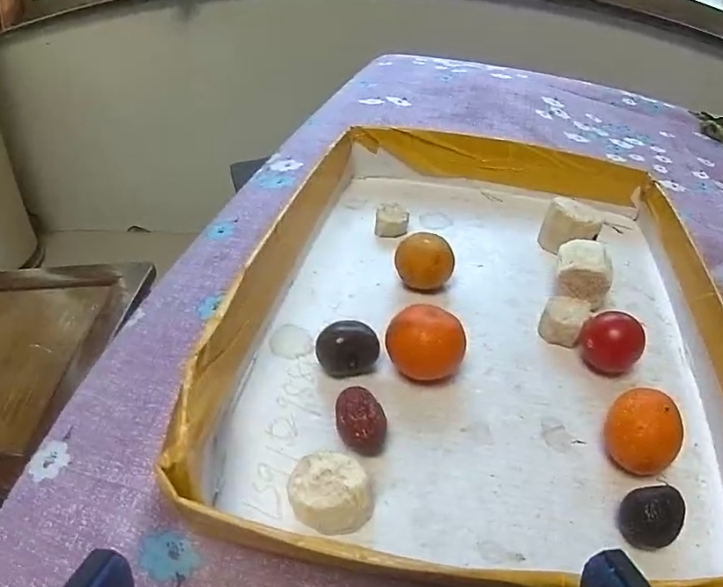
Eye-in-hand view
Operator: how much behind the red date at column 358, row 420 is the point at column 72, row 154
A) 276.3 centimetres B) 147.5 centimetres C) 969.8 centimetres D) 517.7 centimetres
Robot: B
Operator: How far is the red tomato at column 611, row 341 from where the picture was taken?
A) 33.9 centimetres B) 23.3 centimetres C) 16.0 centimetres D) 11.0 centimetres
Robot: B
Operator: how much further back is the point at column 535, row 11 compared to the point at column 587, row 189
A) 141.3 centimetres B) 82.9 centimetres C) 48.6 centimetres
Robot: B
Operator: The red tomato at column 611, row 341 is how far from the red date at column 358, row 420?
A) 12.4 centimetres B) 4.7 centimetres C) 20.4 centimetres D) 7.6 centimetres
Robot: A
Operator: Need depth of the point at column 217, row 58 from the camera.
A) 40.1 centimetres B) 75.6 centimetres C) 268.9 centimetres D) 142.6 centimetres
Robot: D
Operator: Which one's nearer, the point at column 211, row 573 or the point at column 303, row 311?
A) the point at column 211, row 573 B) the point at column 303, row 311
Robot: A
